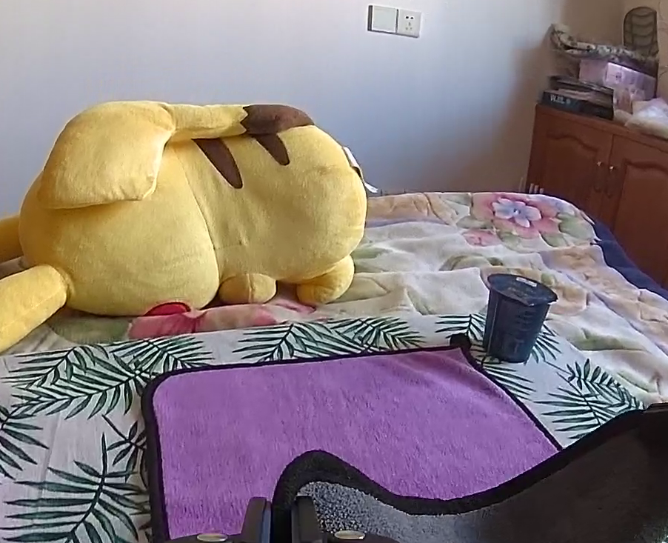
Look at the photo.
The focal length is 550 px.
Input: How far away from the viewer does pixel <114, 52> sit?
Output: It's roughly 136.0 cm from the lens.
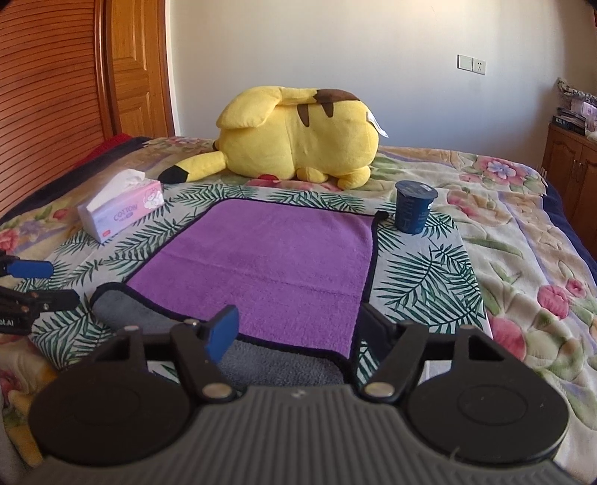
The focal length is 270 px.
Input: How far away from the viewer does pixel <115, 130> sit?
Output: It's roughly 78.6 cm from the lens.
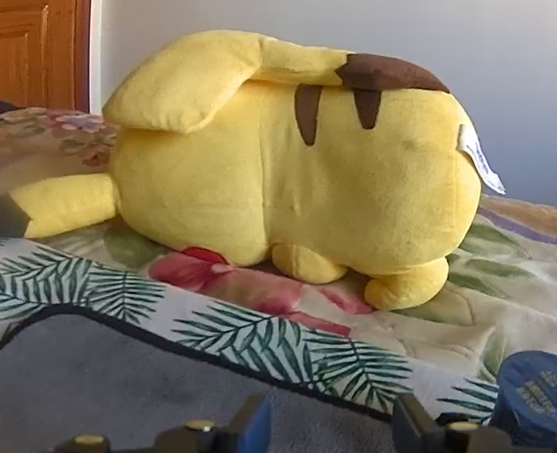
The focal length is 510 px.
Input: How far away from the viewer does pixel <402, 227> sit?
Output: It's roughly 42.9 cm from the lens.
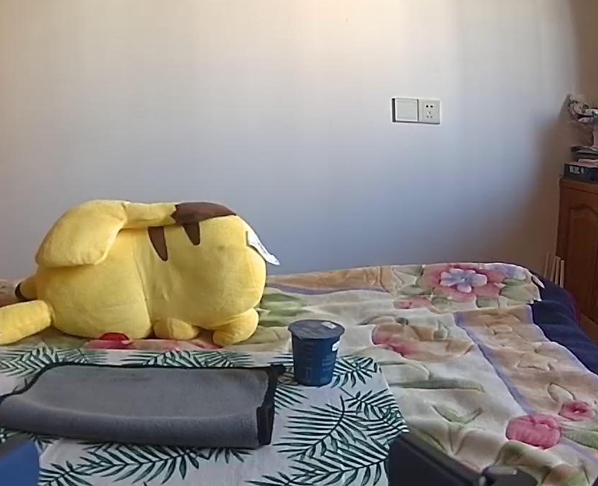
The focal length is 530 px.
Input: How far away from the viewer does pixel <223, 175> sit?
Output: It's roughly 182.6 cm from the lens.
